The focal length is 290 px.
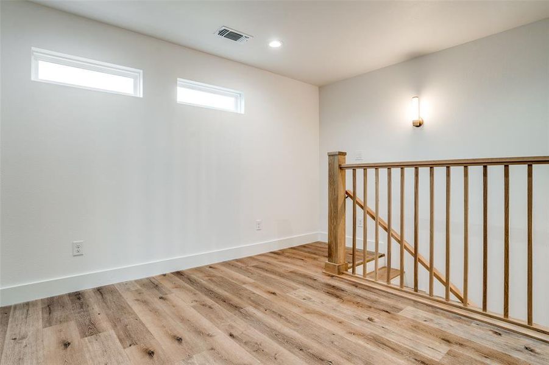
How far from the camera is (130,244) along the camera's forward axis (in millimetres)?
2768

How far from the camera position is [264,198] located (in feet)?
12.6

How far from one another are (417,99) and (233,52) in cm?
214

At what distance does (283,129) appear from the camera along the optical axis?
4047 mm

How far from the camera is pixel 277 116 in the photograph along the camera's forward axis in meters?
3.98

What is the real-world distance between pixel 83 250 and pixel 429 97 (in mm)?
3811

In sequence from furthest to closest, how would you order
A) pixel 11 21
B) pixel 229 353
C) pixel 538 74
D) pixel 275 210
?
pixel 275 210, pixel 538 74, pixel 11 21, pixel 229 353

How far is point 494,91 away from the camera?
9.43 feet

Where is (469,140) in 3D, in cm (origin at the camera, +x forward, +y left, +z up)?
(304, -202, 43)

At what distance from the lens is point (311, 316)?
6.63 feet

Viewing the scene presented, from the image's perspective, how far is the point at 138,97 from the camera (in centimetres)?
281

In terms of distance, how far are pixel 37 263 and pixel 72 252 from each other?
0.77 feet

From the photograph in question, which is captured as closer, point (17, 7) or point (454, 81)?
point (17, 7)

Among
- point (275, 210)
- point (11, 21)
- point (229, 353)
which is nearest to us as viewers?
point (229, 353)

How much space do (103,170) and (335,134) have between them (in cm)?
300

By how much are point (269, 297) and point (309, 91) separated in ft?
10.2

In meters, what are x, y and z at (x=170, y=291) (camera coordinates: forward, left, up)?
(2.48, 0.87, -0.92)

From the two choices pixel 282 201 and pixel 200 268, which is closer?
pixel 200 268

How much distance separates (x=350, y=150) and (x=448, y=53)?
5.12 feet

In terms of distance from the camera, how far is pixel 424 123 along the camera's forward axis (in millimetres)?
3377

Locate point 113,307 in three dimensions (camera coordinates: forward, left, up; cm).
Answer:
(218, 119, -93)

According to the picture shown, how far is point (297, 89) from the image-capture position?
4.23m

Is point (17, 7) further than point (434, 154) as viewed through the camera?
No
